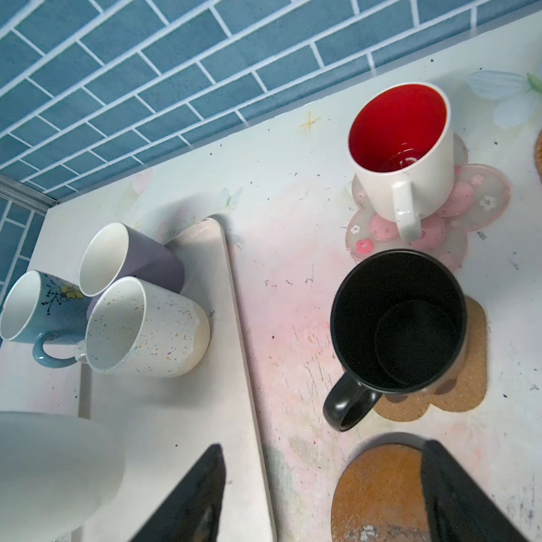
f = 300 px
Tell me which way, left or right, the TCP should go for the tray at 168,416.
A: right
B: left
B
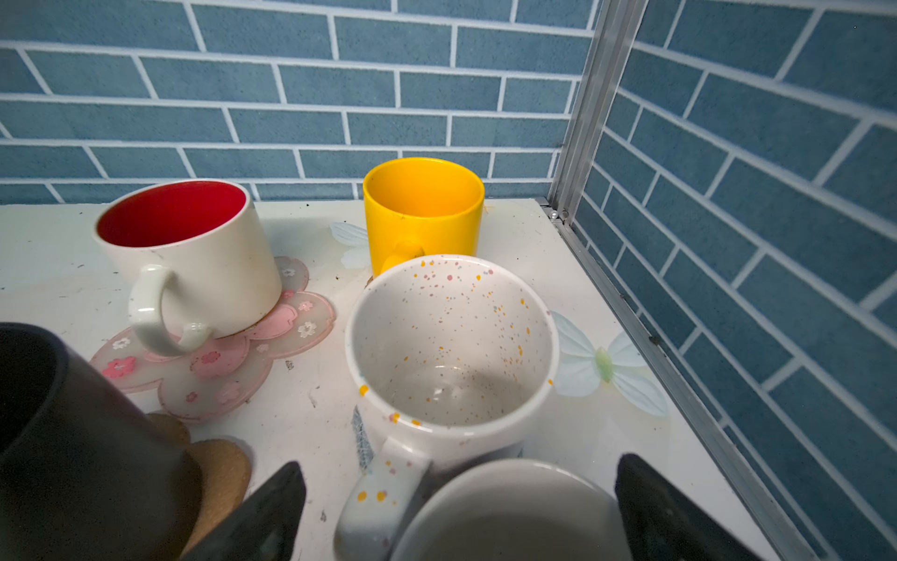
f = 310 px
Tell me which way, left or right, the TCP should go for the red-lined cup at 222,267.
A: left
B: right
A
